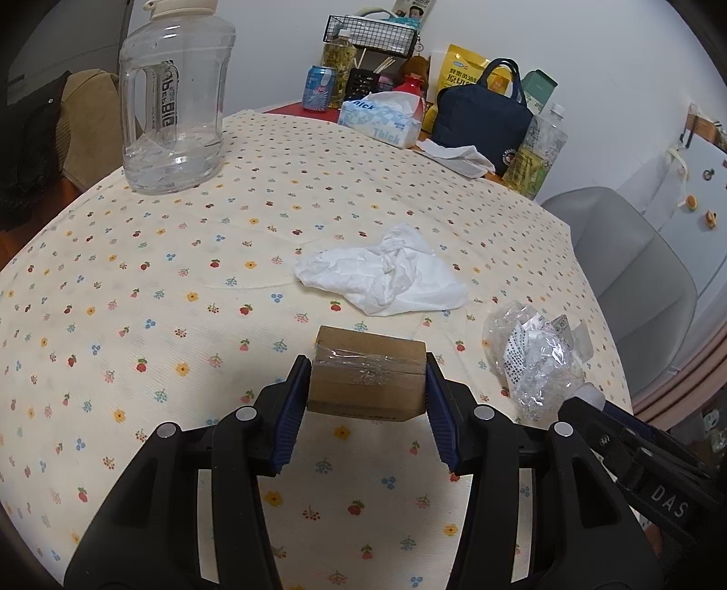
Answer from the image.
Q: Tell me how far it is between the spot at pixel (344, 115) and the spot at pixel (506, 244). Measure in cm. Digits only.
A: 36
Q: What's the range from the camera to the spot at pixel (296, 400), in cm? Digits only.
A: 9
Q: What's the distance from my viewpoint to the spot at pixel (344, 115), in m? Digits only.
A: 0.44
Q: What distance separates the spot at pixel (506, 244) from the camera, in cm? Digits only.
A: 31
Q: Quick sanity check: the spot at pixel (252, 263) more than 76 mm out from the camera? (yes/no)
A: Yes.
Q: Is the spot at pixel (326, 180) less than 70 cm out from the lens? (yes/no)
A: Yes.
